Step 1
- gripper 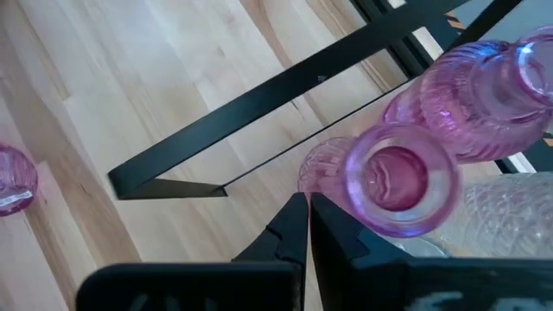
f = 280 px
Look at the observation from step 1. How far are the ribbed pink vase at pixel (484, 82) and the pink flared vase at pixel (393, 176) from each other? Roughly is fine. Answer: Approximately 5 cm
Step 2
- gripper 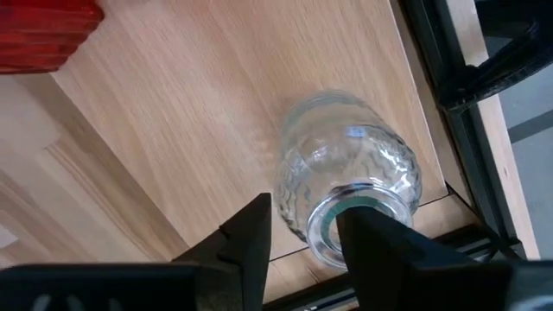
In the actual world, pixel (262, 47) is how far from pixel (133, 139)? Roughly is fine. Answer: Approximately 10 cm
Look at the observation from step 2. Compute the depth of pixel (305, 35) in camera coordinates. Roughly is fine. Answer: Approximately 16 cm
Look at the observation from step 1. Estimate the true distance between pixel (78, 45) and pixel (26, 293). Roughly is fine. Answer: Approximately 26 cm
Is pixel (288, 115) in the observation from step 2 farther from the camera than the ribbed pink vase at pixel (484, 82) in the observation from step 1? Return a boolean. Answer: True
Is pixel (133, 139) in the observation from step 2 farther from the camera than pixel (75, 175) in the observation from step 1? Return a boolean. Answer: False
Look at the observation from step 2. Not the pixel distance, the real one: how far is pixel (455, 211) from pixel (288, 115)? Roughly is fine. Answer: Approximately 19 cm
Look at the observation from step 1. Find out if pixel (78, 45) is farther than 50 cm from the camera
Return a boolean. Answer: False
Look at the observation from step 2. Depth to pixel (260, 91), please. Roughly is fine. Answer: Approximately 17 cm
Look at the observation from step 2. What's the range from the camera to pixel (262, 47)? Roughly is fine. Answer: Approximately 16 cm
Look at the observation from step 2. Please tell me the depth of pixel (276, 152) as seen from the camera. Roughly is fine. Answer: Approximately 19 cm
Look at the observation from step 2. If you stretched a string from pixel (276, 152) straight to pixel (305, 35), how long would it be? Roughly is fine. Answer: Approximately 7 cm
